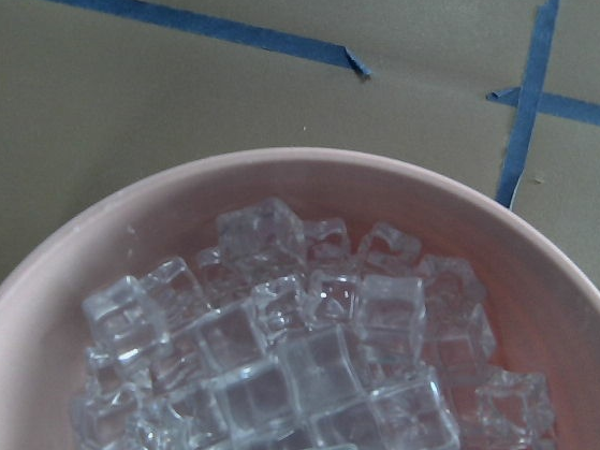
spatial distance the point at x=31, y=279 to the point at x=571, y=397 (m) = 0.165
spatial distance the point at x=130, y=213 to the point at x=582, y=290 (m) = 0.125
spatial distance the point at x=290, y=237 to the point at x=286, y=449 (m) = 0.070
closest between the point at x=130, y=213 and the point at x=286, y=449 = point at x=130, y=213
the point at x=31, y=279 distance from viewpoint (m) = 0.136
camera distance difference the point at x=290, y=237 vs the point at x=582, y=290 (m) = 0.040
